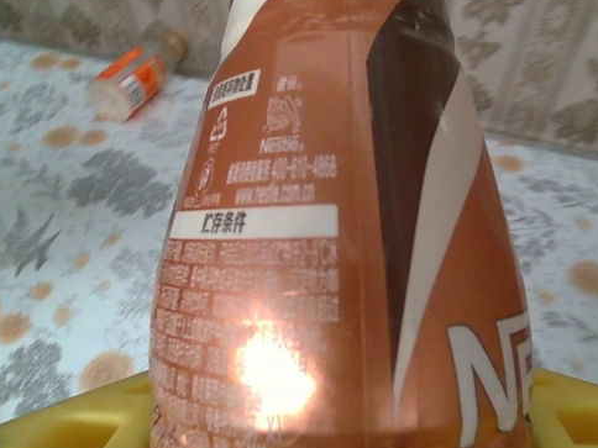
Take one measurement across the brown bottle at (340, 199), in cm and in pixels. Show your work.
Actual span: about 4.8 cm
Opposite edges: (178, 199), (499, 199)
Span in pixels = 499 - 178 = 321 px
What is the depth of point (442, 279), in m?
0.061
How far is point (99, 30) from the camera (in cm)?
70.6
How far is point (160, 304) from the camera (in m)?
0.069
